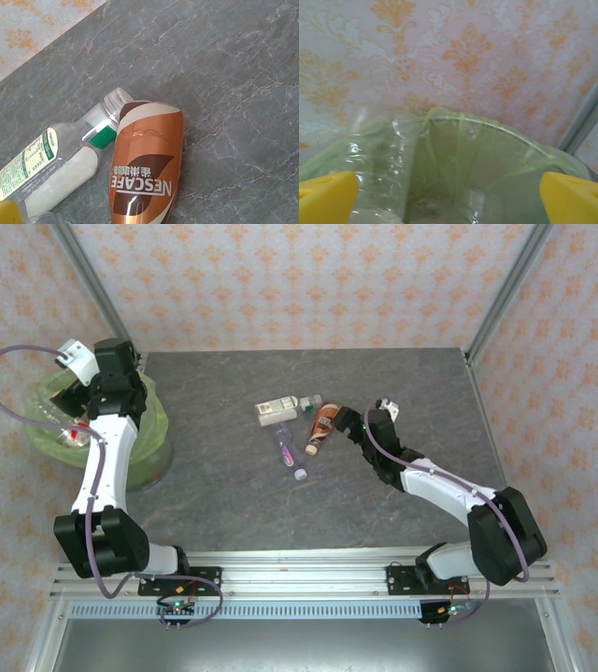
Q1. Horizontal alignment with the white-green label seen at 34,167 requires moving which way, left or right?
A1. Left.

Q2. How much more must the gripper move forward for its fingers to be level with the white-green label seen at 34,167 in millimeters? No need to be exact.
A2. 158 millimetres.

